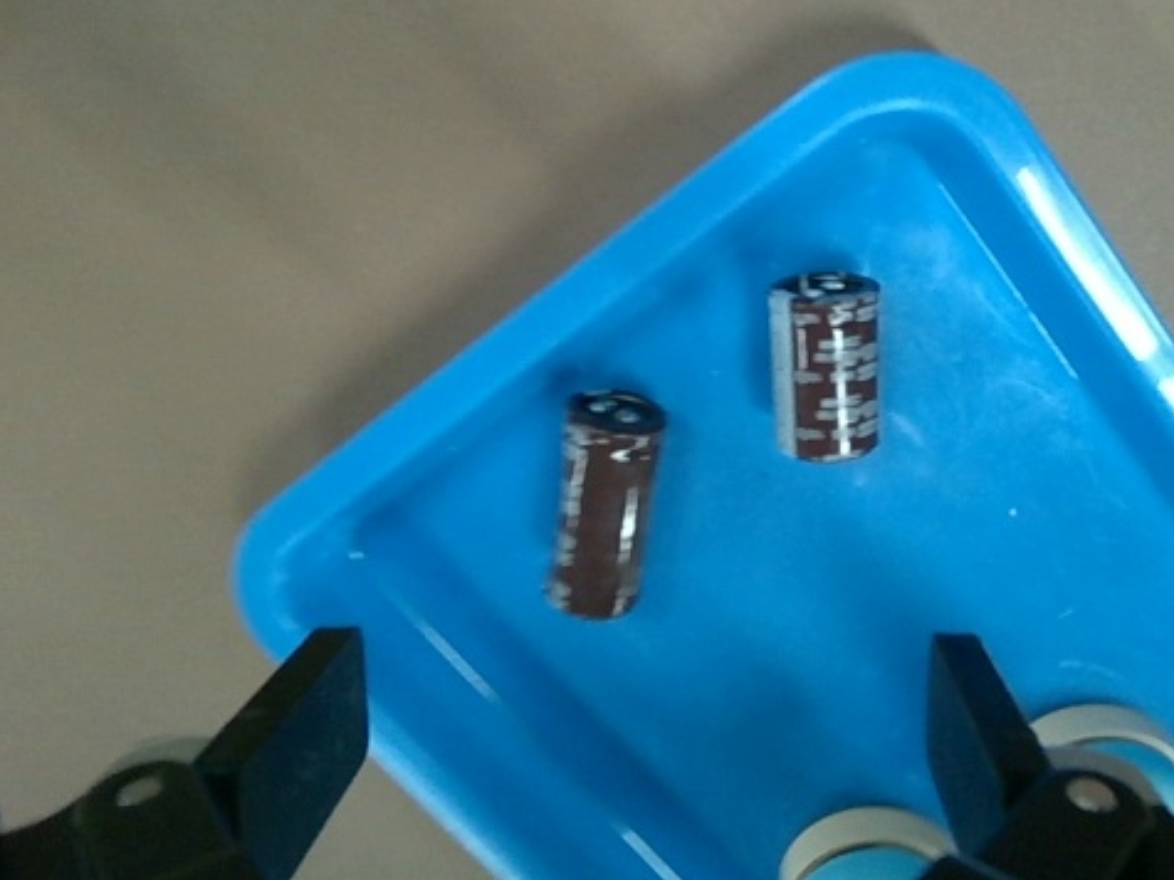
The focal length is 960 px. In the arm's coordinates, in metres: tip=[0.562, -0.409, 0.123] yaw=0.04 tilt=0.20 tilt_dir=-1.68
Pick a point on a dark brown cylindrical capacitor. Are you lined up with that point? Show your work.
Dark brown cylindrical capacitor: pixel (614, 428)
Spot straight below the gripper: (685, 410)
Offset right in the image ≈ -0.019 m
Offset up in the image ≈ 0.004 m
Image right, in the arm's axes = (cos(yaw), sin(yaw)) = (cos(0.04), sin(0.04)) = (0.999, 0.040)
Image up, in the arm's axes = (-sin(yaw), cos(yaw)) = (-0.040, 0.999)
Move = offset right × image right + offset up × image up = -0.019 × (0.999, 0.040) + 0.004 × (-0.040, 0.999) = (-0.019, 0.003) m
Goal = tip + move = (0.562, -0.409) + (-0.019, 0.003) = (0.543, -0.406) m
Distance to move = √((-0.019)² + 0.003²) = 0.019 m
Lined up (within 0.02 m)? 0.019 < 0.02, so yes
